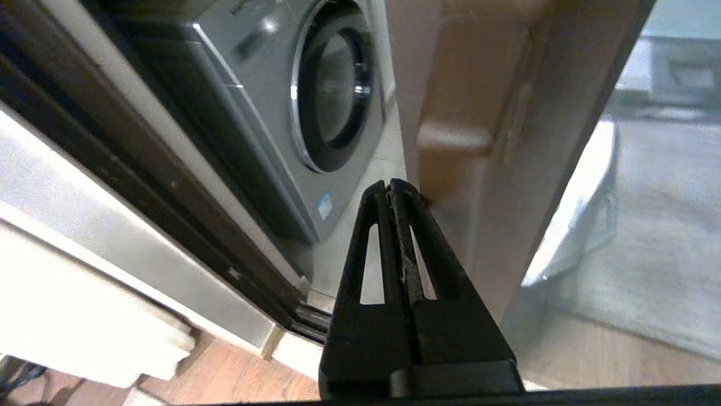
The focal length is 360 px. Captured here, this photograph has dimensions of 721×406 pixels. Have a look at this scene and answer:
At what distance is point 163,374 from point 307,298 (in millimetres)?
479

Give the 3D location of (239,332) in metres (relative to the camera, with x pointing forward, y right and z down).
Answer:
(0.942, -0.321, 0.331)

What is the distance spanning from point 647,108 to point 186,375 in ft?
5.610

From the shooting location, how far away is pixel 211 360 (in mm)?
1110

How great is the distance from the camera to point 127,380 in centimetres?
106.2

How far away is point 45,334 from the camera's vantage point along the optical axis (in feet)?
2.878

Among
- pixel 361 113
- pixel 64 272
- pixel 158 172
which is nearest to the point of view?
pixel 158 172

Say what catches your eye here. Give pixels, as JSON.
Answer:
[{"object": "blocky wooden handle", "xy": [467, 84]}]

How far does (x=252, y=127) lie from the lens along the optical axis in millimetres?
801

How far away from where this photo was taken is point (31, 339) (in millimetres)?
867

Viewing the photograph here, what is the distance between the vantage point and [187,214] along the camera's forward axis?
2.204 feet

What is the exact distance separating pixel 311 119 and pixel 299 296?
1.801 ft

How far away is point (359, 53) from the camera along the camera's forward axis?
113.9cm

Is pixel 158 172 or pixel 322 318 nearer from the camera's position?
pixel 158 172

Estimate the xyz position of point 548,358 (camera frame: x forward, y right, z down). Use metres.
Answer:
(0.950, 0.484, 0.404)

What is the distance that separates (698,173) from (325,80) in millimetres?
1144

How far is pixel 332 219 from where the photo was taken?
1238mm

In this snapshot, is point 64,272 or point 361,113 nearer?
point 64,272
